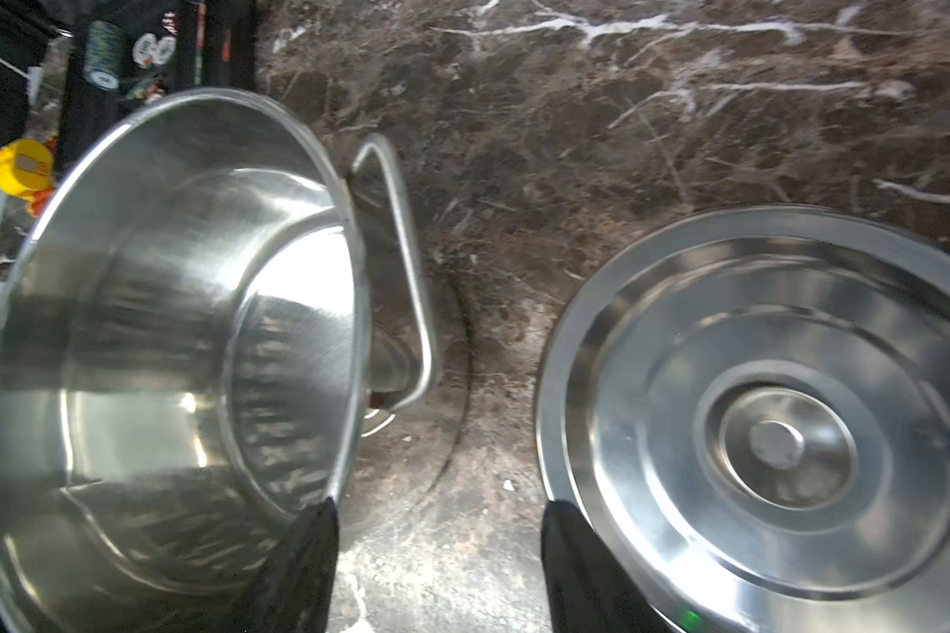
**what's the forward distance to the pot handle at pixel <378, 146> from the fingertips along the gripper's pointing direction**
9.6 cm ahead.

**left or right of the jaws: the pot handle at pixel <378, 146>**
The answer is left.

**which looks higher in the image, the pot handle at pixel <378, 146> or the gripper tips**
The pot handle at pixel <378, 146> is higher in the image.

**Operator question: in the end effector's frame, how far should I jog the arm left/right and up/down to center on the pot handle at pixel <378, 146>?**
Shift 2.3 cm left and 6.4 cm up.

